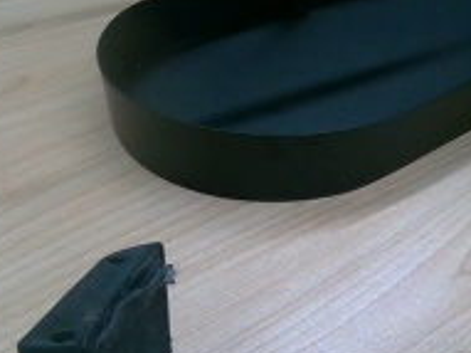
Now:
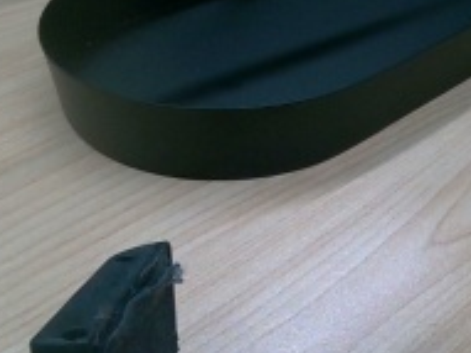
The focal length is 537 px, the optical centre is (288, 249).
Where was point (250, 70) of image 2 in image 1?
[290, 96]
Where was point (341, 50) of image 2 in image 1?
[378, 81]
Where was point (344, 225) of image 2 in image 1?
[377, 251]
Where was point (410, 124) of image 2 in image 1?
[443, 156]
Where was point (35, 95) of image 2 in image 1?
[87, 111]
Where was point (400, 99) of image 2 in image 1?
[435, 132]
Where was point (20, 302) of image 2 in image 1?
hidden
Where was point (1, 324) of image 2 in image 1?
hidden
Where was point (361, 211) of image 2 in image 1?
[393, 237]
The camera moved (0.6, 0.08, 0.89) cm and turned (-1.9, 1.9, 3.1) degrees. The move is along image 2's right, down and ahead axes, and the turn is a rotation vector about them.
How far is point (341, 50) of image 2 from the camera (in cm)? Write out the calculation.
Same point in image 1: (378, 81)
Lens distortion: small
Corrected for the turn = (378, 81) rotated by (1.9, -1.9, -3.1) degrees = (351, 58)
Shift in x = 351 - 341 = 10 px
Pixels from centre = 351 - 288 = 63 px
Depth = (focal length * move right - pixels from centre * move ahead) / shift = (537 * 0.6 - 63 * 0.89) / 10 = (322.2 - 56.07) / 10 = 266.13 / 10 = 26.6 cm
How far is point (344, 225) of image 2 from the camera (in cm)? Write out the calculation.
Same point in image 1: (377, 251)
Lens distortion: small
Corrected for the turn = (377, 251) rotated by (1.9, -1.9, -3.1) degrees = (358, 229)
Shift in x = 358 - 344 = 14 px
Pixels from centre = 358 - 288 = 70 px
Depth = (focal length * move right - pixels from centre * move ahead) / shift = (537 * 0.6 - 70 * 0.89) / 14 = (322.2 - 62.3) / 14 = 259.9 / 14 = 18.6 cm
